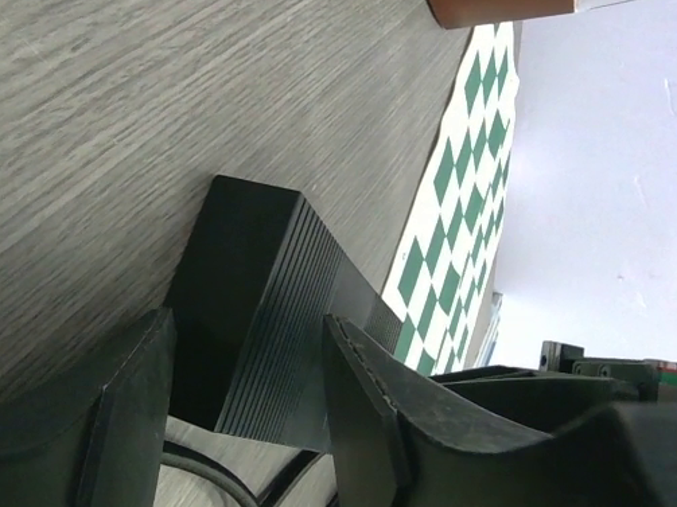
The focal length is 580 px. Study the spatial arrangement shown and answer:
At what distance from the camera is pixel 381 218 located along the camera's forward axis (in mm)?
306

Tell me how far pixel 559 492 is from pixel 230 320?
0.376 ft

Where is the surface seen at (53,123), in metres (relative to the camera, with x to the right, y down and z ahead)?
(-0.057, -0.026, 0.108)

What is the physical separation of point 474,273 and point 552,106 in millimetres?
199

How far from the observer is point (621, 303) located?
751mm

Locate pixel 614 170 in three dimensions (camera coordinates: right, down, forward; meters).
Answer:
(0.285, -0.088, 0.652)

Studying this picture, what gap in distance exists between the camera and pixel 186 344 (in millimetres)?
148

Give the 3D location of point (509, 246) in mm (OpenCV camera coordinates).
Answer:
(209, -9, 761)

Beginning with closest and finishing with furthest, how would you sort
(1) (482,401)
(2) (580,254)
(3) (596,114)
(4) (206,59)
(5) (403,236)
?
1. (4) (206,59)
2. (1) (482,401)
3. (5) (403,236)
4. (3) (596,114)
5. (2) (580,254)

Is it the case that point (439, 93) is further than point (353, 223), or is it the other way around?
point (439, 93)

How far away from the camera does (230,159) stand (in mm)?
169

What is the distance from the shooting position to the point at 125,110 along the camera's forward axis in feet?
0.412

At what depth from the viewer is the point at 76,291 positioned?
0.402ft

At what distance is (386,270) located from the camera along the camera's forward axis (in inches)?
13.09

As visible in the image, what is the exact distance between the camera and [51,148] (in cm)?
10.9

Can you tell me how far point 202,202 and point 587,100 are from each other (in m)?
0.555

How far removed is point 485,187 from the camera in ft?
1.771

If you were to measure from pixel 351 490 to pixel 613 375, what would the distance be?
16.5cm

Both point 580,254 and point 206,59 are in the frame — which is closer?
point 206,59

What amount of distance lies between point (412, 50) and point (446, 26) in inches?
1.71

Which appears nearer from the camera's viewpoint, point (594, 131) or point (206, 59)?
point (206, 59)

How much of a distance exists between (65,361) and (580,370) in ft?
0.685

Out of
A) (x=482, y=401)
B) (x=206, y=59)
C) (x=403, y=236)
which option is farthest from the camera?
(x=403, y=236)
